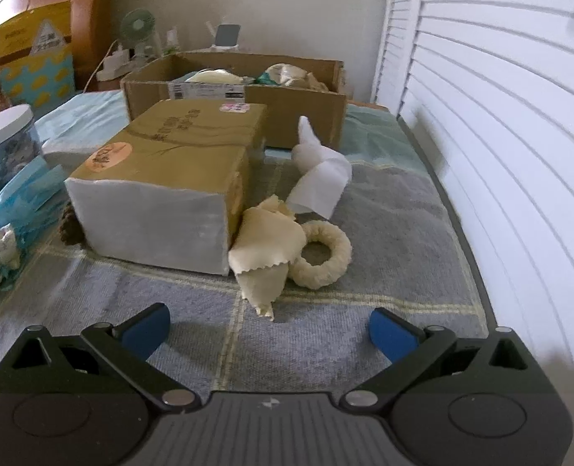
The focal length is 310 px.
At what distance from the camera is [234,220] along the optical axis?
0.16 metres

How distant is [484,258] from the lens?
203mm

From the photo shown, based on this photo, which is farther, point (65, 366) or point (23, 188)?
point (23, 188)

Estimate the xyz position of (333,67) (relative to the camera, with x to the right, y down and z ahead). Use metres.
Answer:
(0.059, -0.205, 0.346)

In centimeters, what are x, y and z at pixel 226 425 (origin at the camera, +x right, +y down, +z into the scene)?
(-1.0, 3.4, 4.6)

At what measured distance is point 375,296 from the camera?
17.1cm

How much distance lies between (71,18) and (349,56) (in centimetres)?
87.3

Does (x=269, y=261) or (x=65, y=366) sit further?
(x=269, y=261)

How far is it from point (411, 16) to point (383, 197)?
14.74 inches

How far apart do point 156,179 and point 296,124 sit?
0.17 m

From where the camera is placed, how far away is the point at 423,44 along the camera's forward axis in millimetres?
357

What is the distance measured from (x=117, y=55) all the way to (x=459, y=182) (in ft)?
3.02

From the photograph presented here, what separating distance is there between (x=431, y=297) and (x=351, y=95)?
0.90 meters

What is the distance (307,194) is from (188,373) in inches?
4.86

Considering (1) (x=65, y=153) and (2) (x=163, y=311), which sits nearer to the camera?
(2) (x=163, y=311)

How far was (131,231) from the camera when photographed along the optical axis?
15.5cm

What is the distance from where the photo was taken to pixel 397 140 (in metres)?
0.34

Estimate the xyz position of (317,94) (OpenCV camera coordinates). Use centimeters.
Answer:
(2.8, -12.0, 25.1)

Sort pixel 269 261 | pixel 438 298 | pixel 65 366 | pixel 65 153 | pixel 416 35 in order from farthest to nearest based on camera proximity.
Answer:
1. pixel 416 35
2. pixel 65 153
3. pixel 438 298
4. pixel 269 261
5. pixel 65 366

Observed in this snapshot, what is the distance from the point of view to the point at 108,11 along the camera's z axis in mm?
674

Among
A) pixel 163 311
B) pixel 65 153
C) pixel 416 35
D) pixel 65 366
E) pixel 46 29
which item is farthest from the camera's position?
pixel 46 29

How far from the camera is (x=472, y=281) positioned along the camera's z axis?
0.19 m

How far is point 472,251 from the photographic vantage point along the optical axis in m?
0.22
